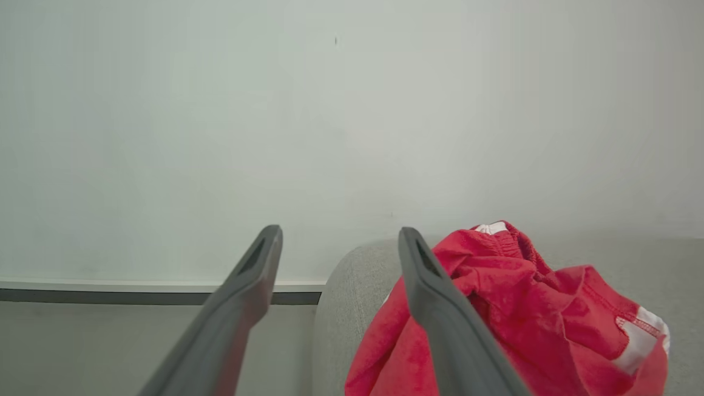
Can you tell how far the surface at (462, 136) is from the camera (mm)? 608 mm
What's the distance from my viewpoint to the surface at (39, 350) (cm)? 52.1 cm
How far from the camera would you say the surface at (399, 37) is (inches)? 20.5 in
